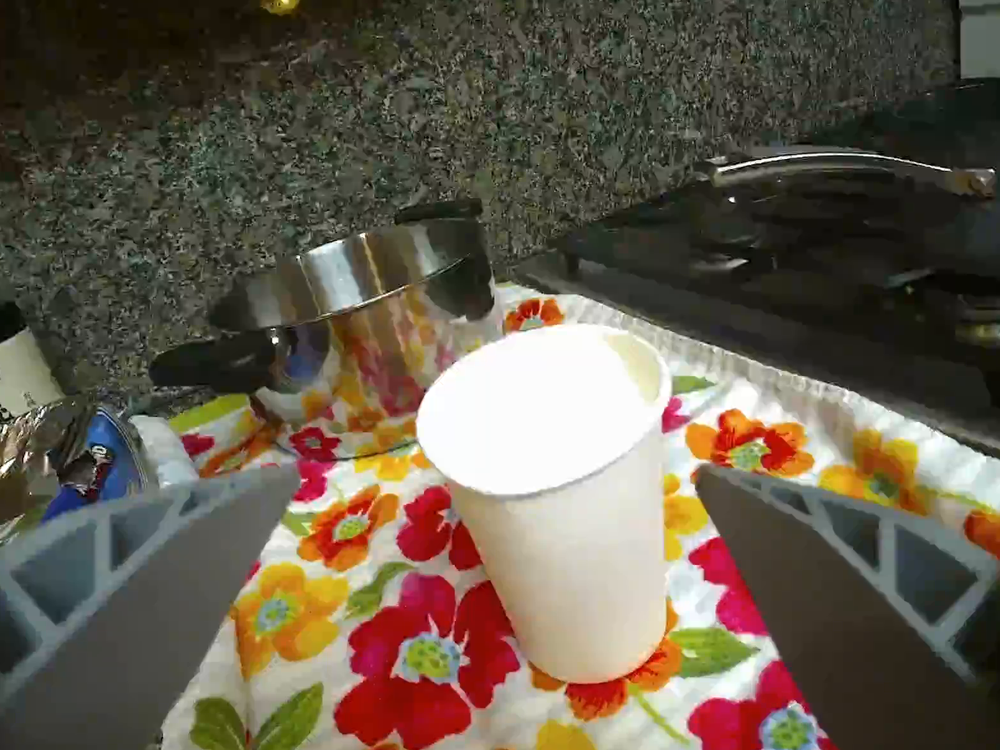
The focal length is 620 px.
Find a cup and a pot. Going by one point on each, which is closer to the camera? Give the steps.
Cup: at (537, 429), depth ≈ 22.9 cm
Pot: at (339, 337), depth ≈ 33.5 cm
Comparison: 22.9 < 33.5
Closer: cup
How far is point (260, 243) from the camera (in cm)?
58.1
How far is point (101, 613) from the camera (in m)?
0.066
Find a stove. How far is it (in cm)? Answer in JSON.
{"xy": [804, 276], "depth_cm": 43.5}
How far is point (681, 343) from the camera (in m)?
0.397
